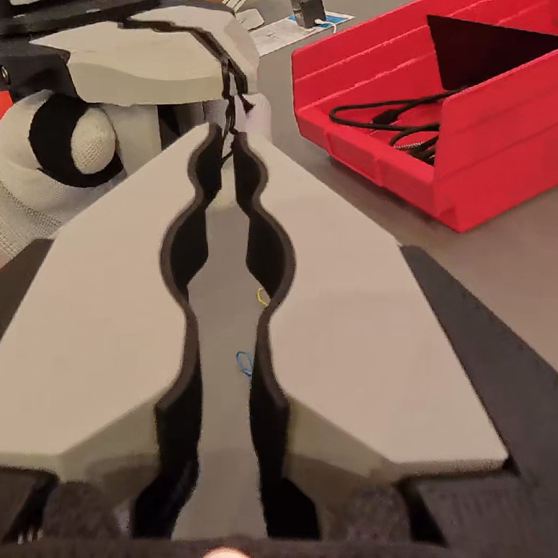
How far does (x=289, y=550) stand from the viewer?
57mm

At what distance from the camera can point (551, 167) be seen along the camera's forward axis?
0.399 m

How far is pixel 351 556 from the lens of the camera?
5.7 centimetres

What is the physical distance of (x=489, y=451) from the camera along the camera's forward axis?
71mm

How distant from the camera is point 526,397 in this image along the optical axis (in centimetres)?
7.7

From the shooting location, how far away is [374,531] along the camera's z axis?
6.2 centimetres

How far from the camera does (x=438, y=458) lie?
0.070 metres

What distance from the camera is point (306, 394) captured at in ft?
0.244
